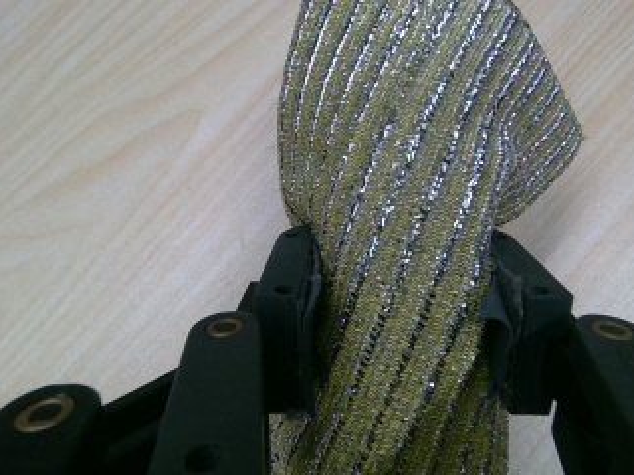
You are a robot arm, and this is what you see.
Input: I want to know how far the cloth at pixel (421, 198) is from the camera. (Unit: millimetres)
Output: 79 mm
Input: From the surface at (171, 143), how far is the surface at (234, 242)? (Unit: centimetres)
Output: 4.7 cm
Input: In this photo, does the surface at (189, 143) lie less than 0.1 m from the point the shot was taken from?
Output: no
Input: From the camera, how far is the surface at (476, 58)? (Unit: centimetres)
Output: 8.1 cm
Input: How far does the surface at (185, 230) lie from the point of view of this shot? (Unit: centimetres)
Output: 15.4 cm
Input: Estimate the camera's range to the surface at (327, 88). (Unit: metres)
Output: 0.092 m
